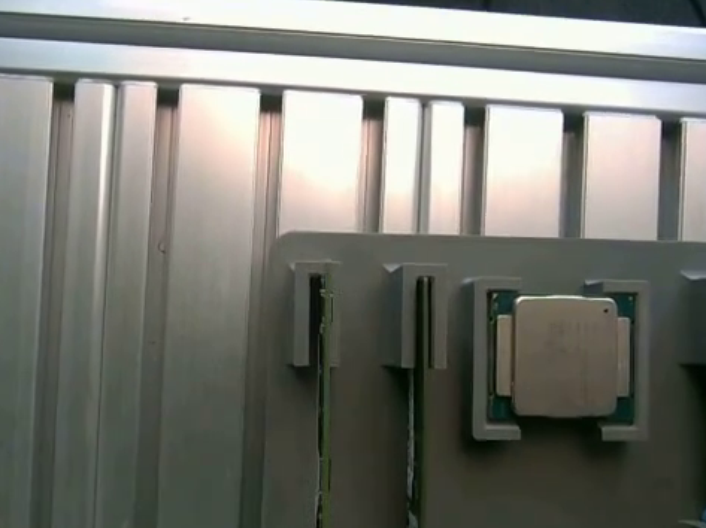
<question>How far off is the square silver processor @ (566, 334) from whoever took this picture?
A) 49 millimetres B) 101 millimetres C) 207 millimetres</question>
<answer>C</answer>
<question>Before I do anything, I need to know how wide the square silver processor @ (566, 334) is.
A) 18 millimetres B) 39 millimetres C) 83 millimetres</question>
<answer>B</answer>
